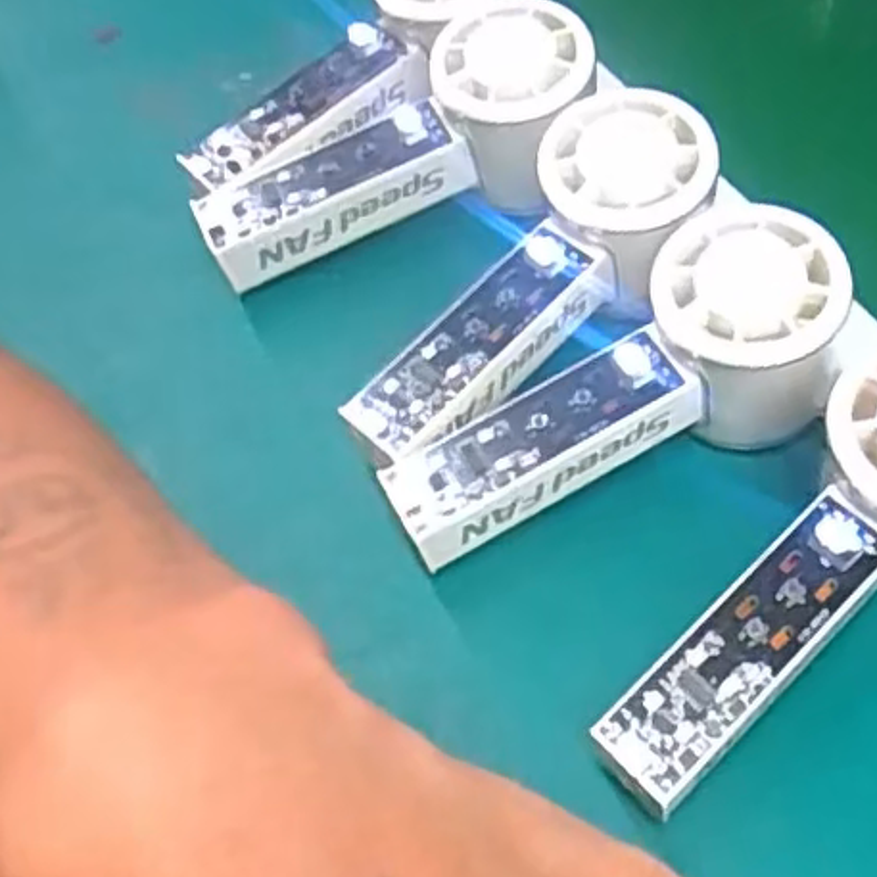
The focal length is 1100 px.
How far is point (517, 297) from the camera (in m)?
0.335
